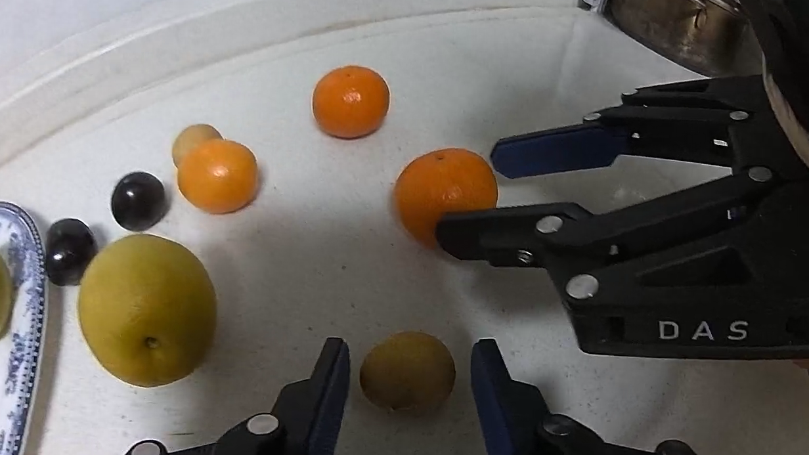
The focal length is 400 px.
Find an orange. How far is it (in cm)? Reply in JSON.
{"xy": [452, 178], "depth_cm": 14.8}
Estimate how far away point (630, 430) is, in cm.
12.1
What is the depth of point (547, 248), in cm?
10.1
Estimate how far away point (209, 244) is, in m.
0.159
